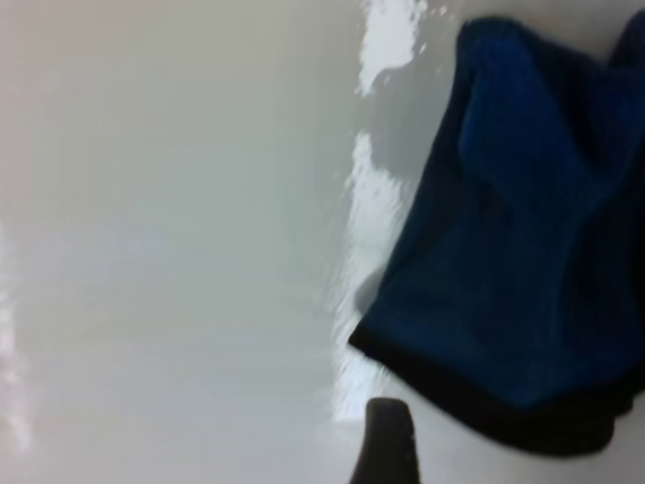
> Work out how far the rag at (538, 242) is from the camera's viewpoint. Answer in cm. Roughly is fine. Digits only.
20
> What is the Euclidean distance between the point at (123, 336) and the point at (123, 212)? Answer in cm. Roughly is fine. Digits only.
5
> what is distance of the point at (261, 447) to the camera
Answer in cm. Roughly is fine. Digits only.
26
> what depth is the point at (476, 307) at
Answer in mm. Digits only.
208
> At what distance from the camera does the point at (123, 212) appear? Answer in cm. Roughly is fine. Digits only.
23
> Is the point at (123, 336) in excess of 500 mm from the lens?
no
